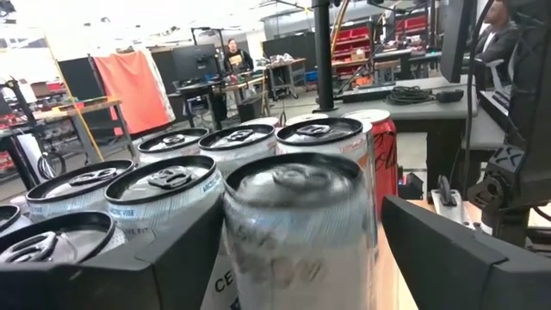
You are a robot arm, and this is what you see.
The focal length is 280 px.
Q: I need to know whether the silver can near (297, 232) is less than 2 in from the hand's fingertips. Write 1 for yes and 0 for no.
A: 1
